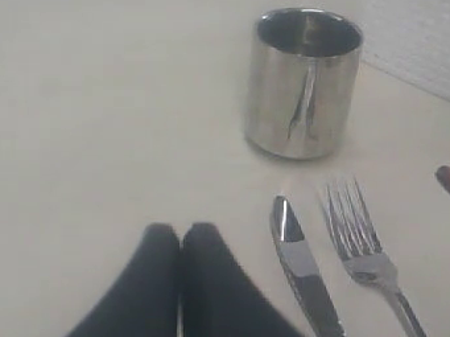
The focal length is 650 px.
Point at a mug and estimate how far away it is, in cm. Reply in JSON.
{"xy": [300, 81], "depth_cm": 39.5}
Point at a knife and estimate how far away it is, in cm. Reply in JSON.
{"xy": [306, 278], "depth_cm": 34.2}
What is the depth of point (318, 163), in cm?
43.2
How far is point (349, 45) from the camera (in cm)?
42.4
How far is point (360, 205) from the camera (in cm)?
39.6
